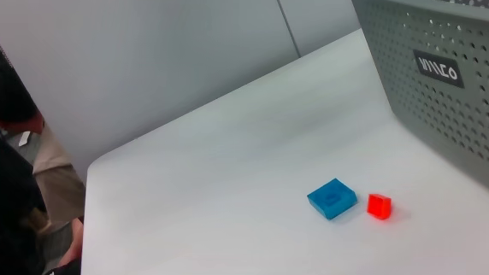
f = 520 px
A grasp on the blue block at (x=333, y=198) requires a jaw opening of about 3.3cm.
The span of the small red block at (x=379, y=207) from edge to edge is 2.0cm.
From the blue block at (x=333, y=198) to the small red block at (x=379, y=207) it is 4.4cm.
